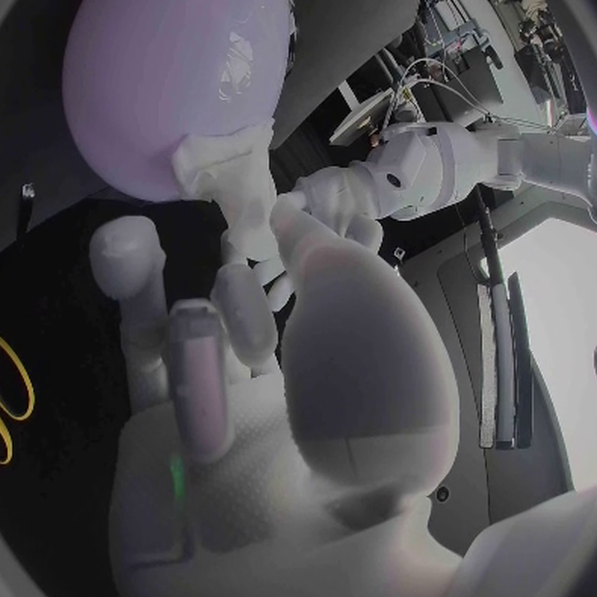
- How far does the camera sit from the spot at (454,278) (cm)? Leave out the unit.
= 183.9
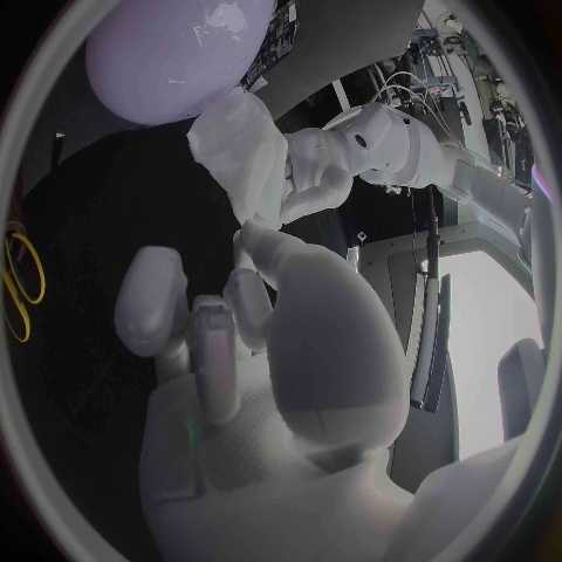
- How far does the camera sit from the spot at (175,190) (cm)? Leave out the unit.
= 46.3
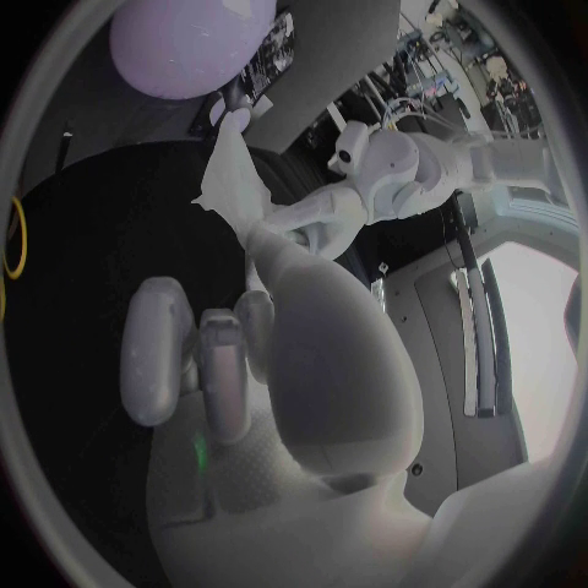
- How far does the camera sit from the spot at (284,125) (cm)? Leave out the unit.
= 46.5
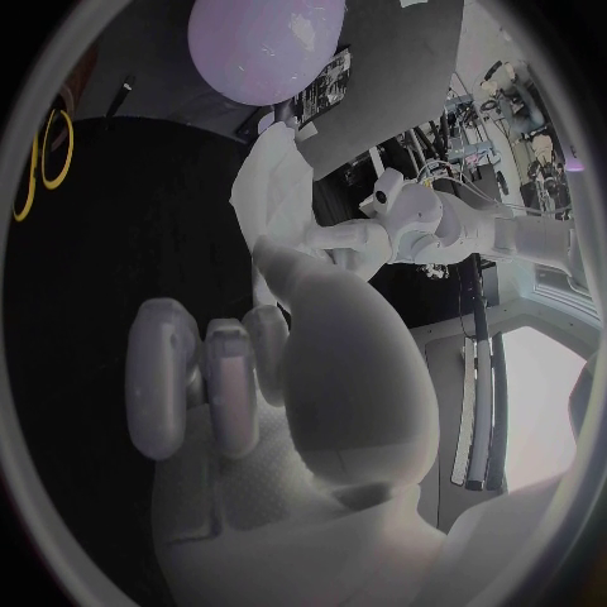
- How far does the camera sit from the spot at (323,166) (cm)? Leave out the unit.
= 59.8
